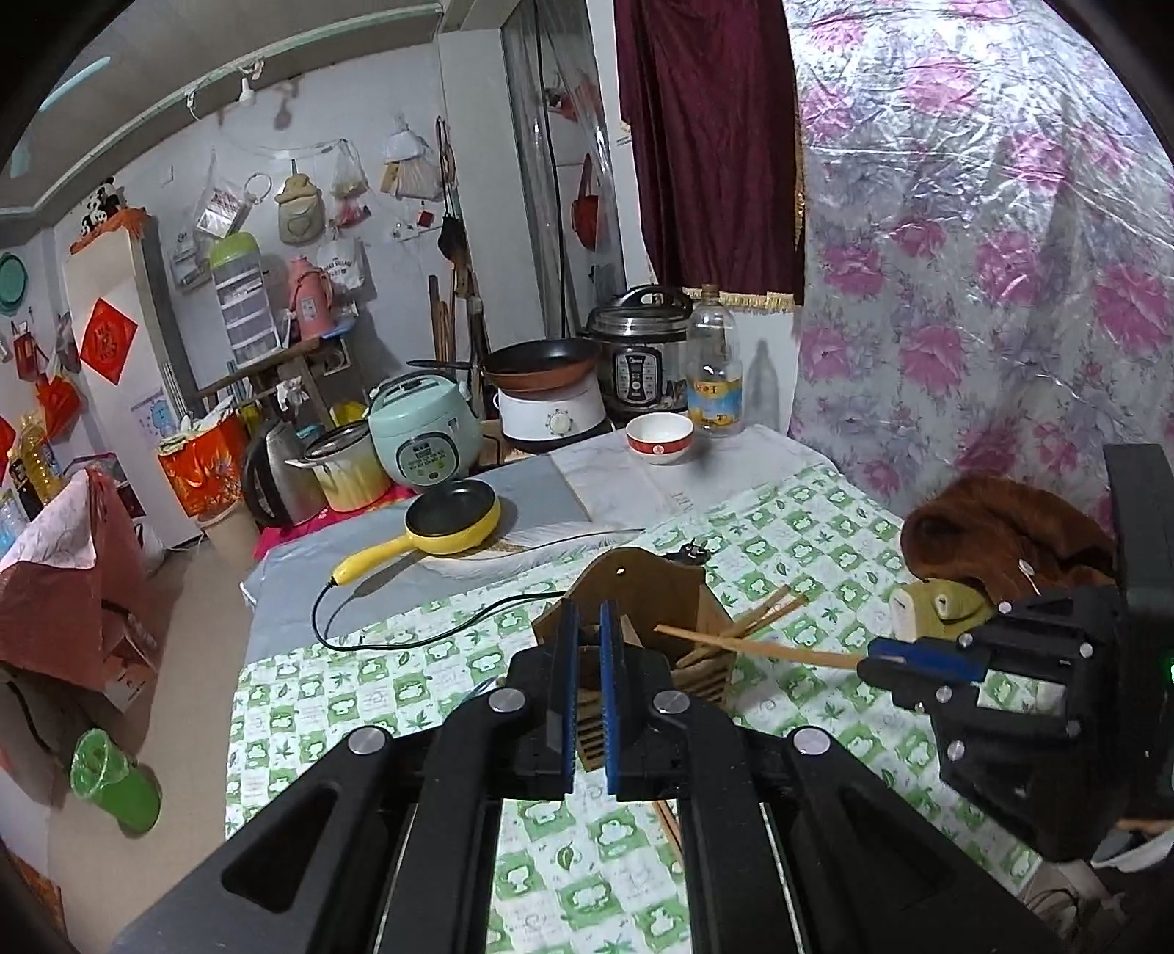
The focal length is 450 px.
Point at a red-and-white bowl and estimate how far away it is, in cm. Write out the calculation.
Location: (658, 439)
Edges: (626, 438), (693, 438)
Size in pixels = 693 - 626 = 67 px
Real size ~ 11.3 cm
Distance = focal length * real size / size in pixels = 450 * 11.3 / 67 = 75.9 cm
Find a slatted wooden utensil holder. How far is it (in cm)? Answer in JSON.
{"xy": [650, 588], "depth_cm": 33.9}
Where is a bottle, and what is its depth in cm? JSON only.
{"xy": [711, 339], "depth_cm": 76.1}
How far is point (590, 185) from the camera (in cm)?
197.9
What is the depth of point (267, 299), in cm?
142.0
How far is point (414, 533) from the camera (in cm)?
63.3
